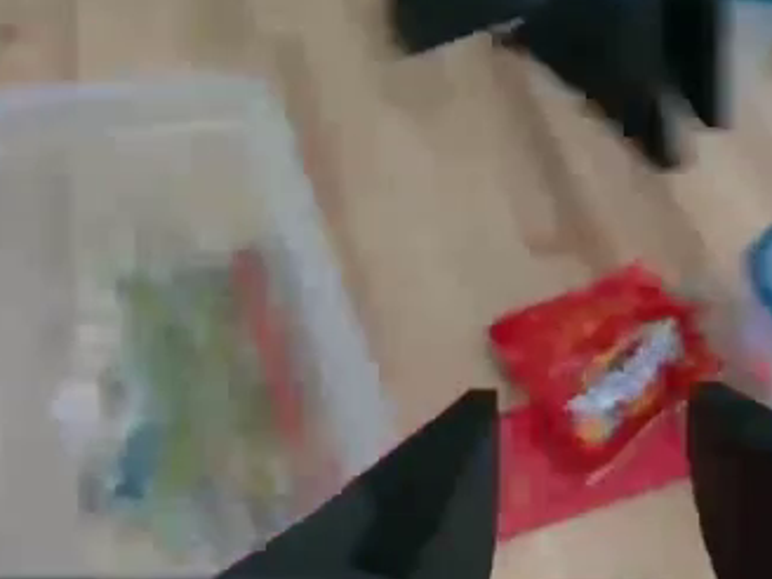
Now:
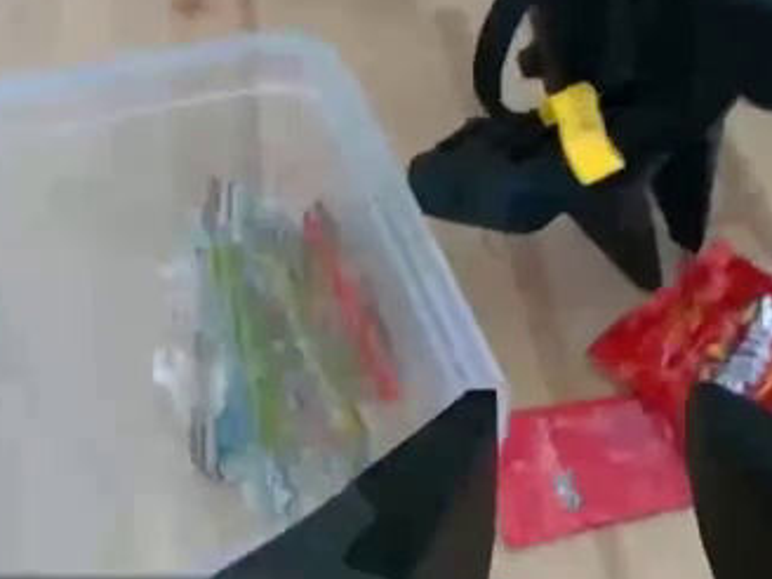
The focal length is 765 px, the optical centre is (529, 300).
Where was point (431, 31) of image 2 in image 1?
[267, 61]
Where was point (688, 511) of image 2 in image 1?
[508, 548]
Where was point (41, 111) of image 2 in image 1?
out of view
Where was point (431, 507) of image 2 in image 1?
on the gripper
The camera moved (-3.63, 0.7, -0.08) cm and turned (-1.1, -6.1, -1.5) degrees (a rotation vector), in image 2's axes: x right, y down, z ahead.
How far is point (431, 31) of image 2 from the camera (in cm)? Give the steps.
Same point in image 1: (267, 61)
Lens distortion: small
Without the rotation = (267, 61) rotated by (1.1, 6.1, 1.5) degrees = (360, 47)
Disparity in x = 360 − 431 = -71 px
Pixels from centre = 360 − 529 = -169 px
Depth = (focal length × move right − pixels from centre × move ahead) / disparity = (765 × (-3.63) − (-169) × (-0.08)) / (-71) = (-2776.95 − 13.52) / (-71) = -2790.47 / (-71) = 39.3 cm
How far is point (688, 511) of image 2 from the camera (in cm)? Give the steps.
Same point in image 1: (508, 548)
Lens distortion: small
Without the rotation = (508, 548) rotated by (1.1, 6.1, 1.5) degrees = (583, 533)
Disparity in x = 583 − 688 = -105 px
Pixels from centre = 583 − 529 = 54 px
Depth = (focal length × move right − pixels from centre × move ahead) / disparity = (765 × (-3.63) − 54 × (-0.08)) / (-105) = (-2776.95 − (-4.32)) / (-105) = -2772.63 / (-105) = 26.4 cm
